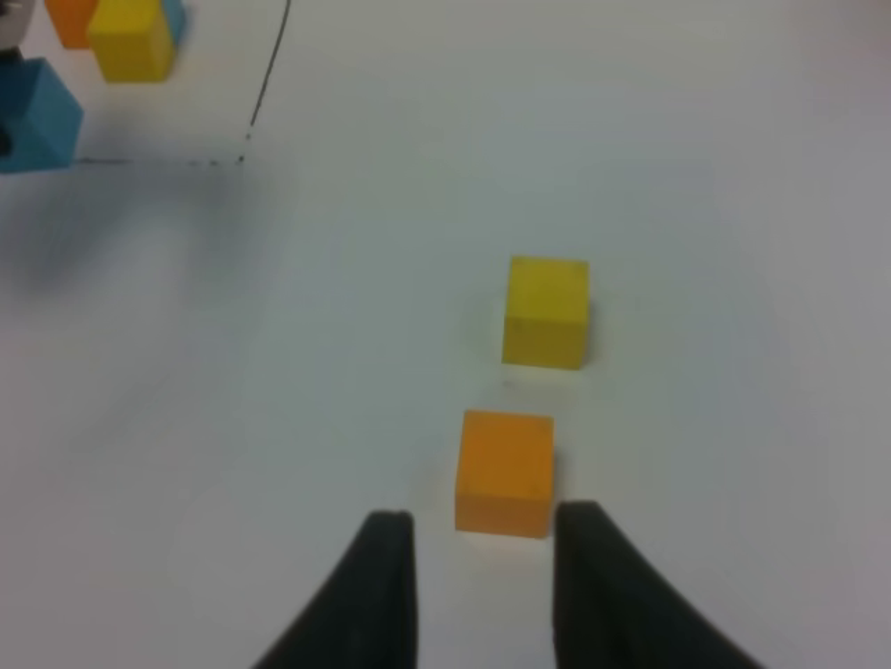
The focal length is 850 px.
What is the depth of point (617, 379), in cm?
43.6
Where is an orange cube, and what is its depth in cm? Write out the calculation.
Location: (503, 471)
Edges: (501, 533), (511, 414)
Size in the image = √((511 − 501)² + (533 − 414)²) = 119 px
Real size ≈ 5.3 cm
Depth = focal length × real size ÷ size in the image = 850 × 5.3 ÷ 119 = 37.9 cm
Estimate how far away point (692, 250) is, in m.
0.492
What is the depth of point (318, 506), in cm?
39.2
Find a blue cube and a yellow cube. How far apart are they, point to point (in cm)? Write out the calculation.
Blue cube: pixel (31, 114), depth ≈ 38.3 cm
Yellow cube: pixel (545, 310), depth ≈ 41.4 cm
Gap in the image plane ≈ 24.9 cm
Depth gap = 41.4 − 38.3 = 3.1 cm
Straight-line distance = √(gap in the image plane² + depth gap²) = √(24.9² + 3.1²) = 25.1 cm
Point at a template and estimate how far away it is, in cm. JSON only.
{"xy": [128, 36], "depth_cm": 56.7}
